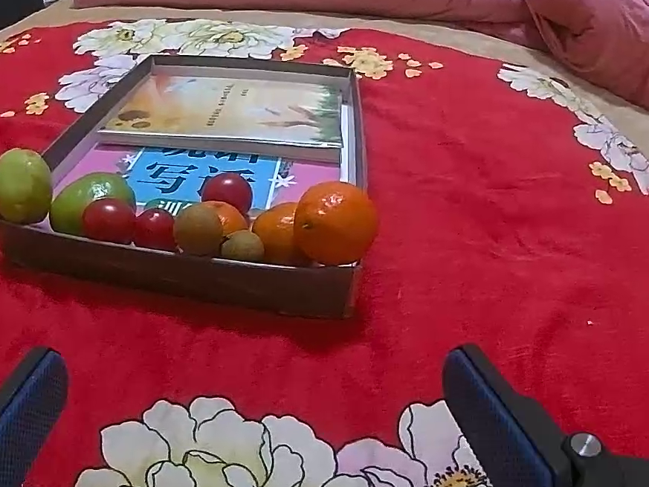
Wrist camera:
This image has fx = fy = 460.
Pushing the small brown fruit at [198, 224] rightward: does that bring it nearer the image centre?
Yes.
If this photo were rotated 90 degrees counterclockwise, would the small brown fruit at [198, 224] end up nearer the top or bottom?
Bottom.
